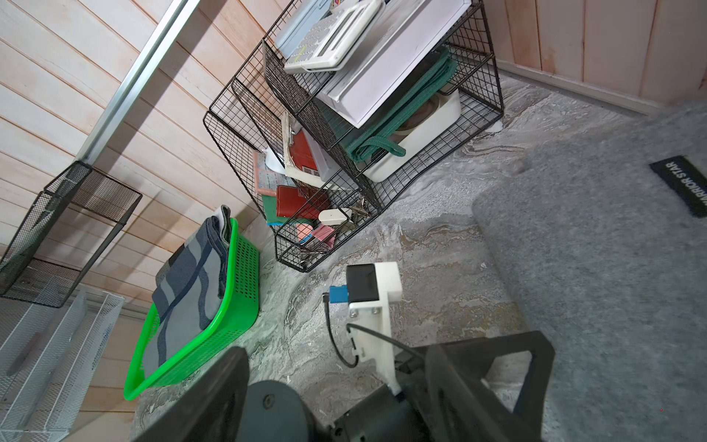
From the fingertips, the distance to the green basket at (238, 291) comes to 444 millimetres.
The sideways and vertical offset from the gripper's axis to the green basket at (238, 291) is 205 millimetres to the left and 245 millimetres down.
